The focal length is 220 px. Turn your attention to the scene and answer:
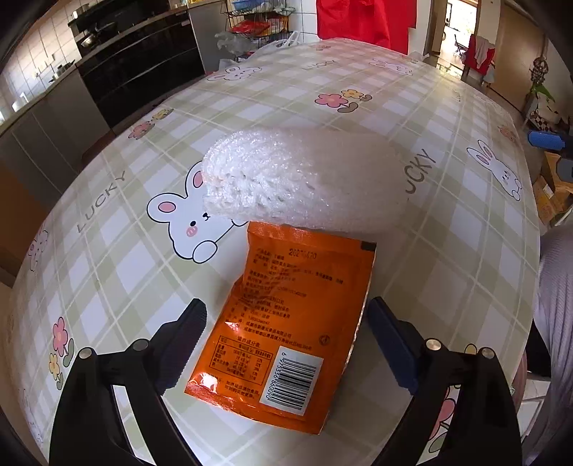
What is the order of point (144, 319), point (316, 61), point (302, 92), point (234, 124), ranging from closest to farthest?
1. point (144, 319)
2. point (234, 124)
3. point (302, 92)
4. point (316, 61)

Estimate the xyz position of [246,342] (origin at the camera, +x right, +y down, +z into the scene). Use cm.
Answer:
(-2.0, 5.5, 10.6)

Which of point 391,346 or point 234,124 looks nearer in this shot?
point 391,346

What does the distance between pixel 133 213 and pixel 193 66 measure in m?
1.865

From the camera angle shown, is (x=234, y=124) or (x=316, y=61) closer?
(x=234, y=124)

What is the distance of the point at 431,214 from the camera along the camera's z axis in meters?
0.143

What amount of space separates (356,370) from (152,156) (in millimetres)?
276

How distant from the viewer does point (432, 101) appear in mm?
238

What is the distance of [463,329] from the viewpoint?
0.100 m

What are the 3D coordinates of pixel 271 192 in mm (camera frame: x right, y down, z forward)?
(-7, -23, 107)

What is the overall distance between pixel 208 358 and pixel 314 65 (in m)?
0.440

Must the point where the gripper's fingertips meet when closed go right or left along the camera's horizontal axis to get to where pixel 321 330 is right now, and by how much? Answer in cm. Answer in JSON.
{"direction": "right", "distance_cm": 2.0}

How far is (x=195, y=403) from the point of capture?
9.6 centimetres

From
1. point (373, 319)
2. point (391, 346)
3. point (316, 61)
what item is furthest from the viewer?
point (316, 61)

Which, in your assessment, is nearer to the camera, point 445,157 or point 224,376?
point 224,376

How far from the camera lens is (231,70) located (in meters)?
0.327

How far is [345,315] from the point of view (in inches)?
4.41

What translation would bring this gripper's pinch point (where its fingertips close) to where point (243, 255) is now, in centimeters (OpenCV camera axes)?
(-2.6, -2.4, 0.9)

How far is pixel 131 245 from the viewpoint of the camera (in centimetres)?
15.2

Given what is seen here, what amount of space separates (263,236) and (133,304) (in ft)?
0.361

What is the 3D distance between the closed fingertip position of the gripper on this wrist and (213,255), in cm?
5.4

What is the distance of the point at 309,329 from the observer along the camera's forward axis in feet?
0.360

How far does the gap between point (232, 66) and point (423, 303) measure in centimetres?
49.8

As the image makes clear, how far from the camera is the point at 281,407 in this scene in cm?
9.2

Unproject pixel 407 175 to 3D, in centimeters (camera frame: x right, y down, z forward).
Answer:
(10.5, -5.4, 16.2)

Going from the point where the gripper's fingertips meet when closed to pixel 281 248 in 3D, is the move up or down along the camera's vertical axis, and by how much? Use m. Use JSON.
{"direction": "up", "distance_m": 0.029}

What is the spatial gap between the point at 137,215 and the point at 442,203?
0.264 m
